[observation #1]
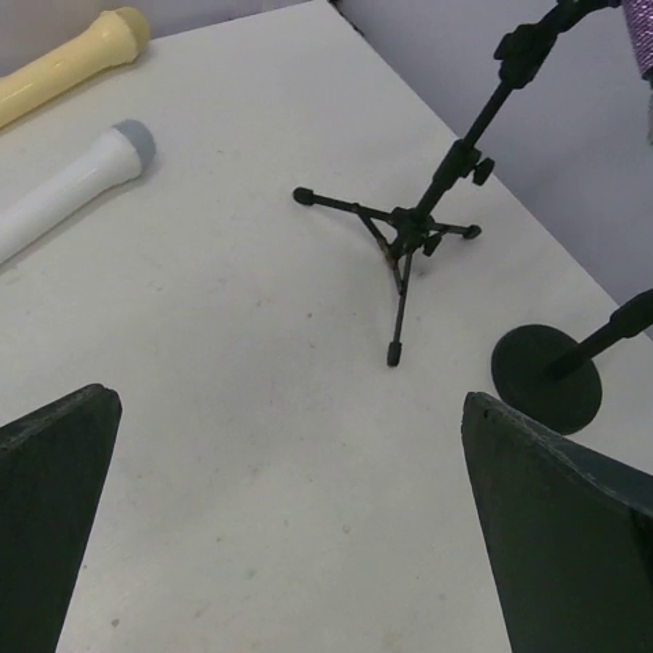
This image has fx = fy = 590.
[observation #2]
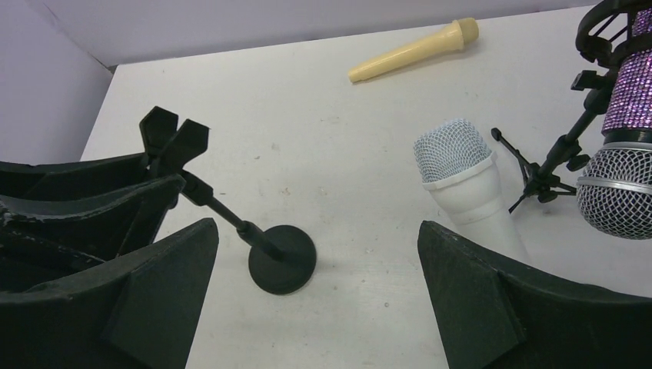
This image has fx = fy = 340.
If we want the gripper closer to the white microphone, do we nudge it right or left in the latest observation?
Right.
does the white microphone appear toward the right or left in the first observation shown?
Left.
